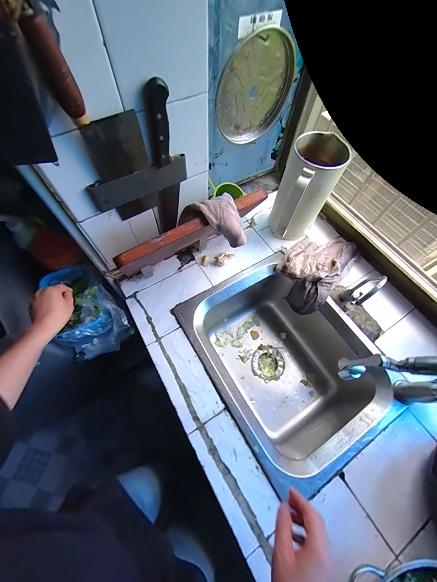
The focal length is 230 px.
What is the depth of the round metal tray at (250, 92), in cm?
56.4
